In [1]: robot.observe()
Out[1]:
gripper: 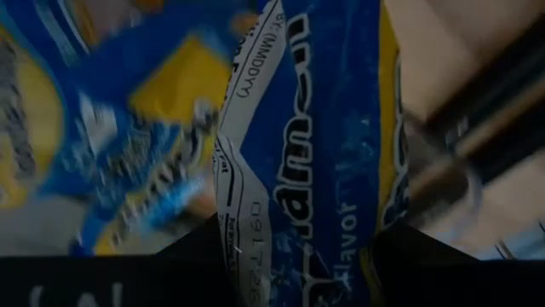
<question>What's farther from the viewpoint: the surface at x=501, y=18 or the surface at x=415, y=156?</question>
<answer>The surface at x=415, y=156.</answer>
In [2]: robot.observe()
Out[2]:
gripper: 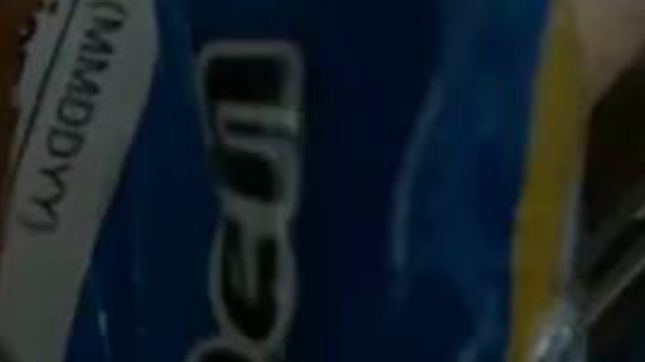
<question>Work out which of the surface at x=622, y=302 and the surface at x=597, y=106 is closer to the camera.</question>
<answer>The surface at x=597, y=106.</answer>
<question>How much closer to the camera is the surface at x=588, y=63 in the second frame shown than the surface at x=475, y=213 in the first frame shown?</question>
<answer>3.0 inches.</answer>
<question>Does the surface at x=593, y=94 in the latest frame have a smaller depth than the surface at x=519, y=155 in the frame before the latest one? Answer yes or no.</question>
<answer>Yes.</answer>
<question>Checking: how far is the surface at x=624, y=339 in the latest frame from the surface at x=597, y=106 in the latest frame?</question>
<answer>~2.7 inches.</answer>
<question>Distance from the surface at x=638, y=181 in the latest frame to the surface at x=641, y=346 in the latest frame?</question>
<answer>~2.1 inches.</answer>
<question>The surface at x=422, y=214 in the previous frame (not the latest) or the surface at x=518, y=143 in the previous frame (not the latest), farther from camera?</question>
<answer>The surface at x=422, y=214 in the previous frame (not the latest).</answer>
